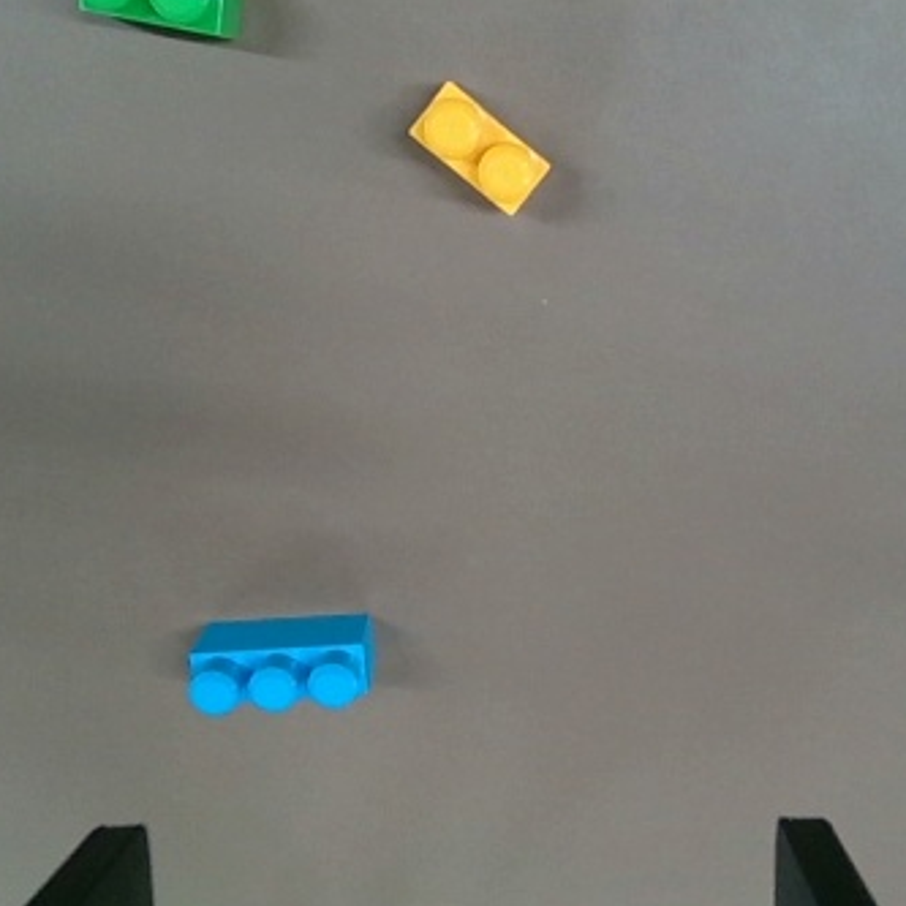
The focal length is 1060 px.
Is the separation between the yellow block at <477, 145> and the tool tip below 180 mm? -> no
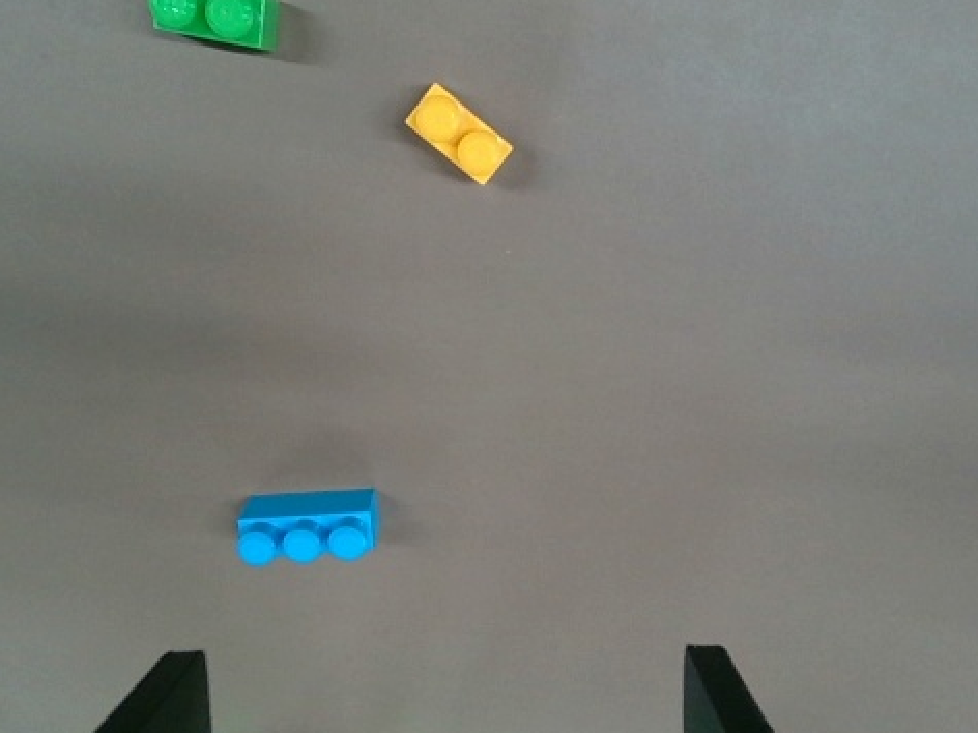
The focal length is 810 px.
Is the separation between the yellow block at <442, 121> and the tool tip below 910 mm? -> yes
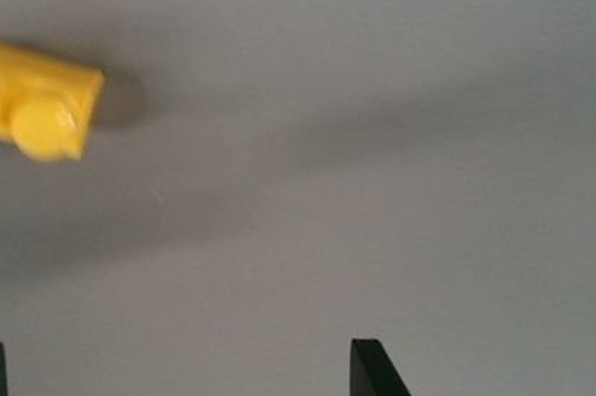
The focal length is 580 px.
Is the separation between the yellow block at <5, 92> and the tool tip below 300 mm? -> yes
